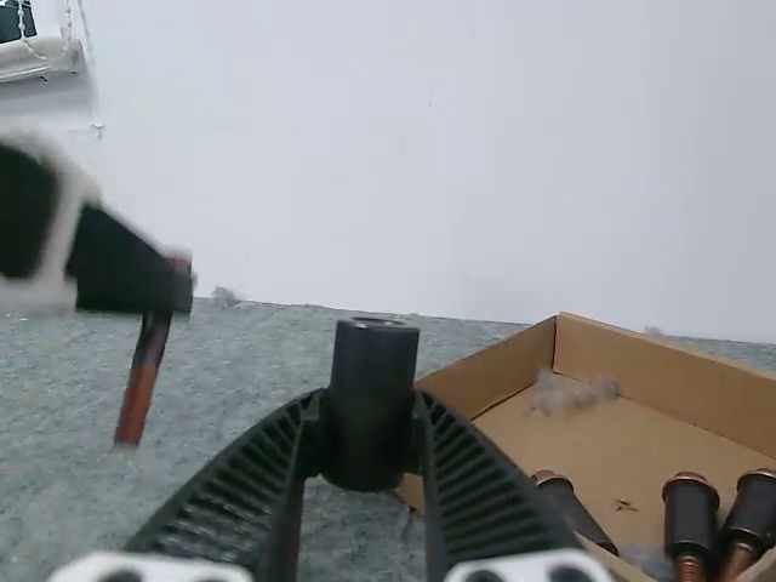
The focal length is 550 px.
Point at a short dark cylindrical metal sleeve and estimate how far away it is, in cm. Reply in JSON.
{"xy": [370, 394], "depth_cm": 11.6}
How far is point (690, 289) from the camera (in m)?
0.377
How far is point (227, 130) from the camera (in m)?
0.481
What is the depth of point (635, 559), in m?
0.203
